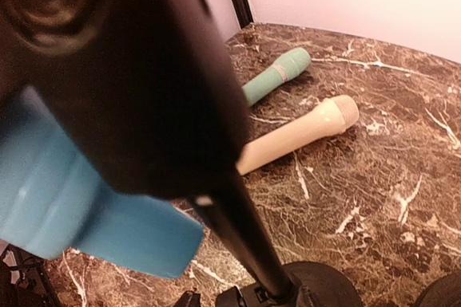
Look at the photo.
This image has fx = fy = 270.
If rows were numbered upward starting from the bottom edge, which of the beige microphone at (336, 113) or the green microphone at (290, 64) would be in a lower-numbered row?

The beige microphone.

Would you be wrong to say the beige microphone at (336, 113) is in neither the centre nor the right of the picture?

Yes.

